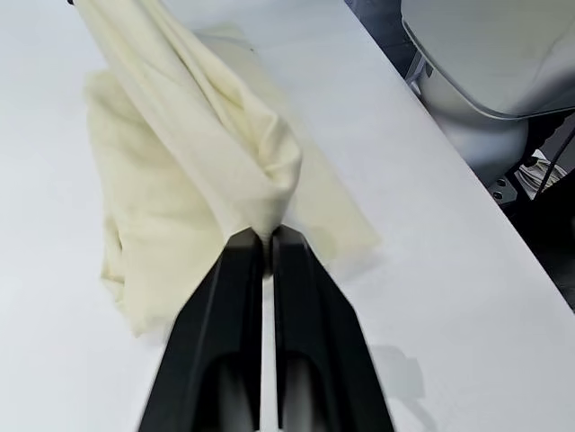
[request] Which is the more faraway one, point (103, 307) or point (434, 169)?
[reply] point (434, 169)
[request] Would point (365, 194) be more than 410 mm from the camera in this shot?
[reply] No
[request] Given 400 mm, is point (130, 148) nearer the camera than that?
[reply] Yes
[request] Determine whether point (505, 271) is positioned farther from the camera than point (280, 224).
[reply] Yes
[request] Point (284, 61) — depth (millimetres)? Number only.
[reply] 269
